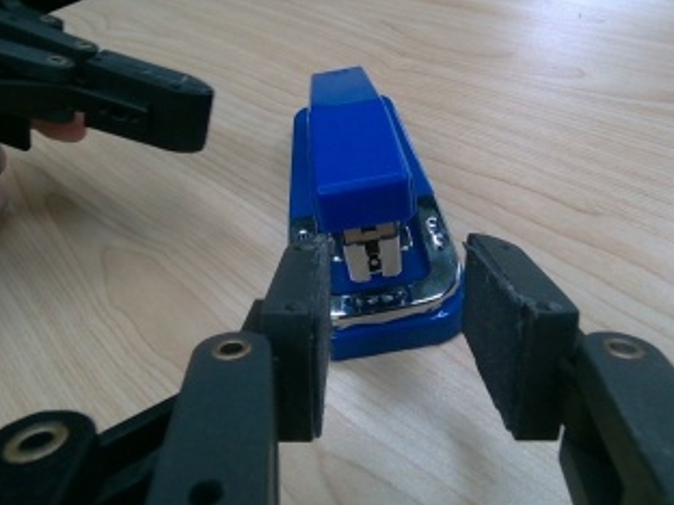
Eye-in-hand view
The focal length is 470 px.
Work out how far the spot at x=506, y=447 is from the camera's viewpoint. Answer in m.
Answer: About 0.121 metres
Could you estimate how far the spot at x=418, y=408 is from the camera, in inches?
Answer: About 5.2 inches
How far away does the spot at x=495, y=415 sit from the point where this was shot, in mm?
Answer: About 127 millimetres
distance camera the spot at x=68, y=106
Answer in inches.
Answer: About 6.1 inches
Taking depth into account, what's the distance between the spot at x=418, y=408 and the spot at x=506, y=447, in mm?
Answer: About 25 millimetres
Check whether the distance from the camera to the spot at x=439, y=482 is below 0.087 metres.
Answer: No
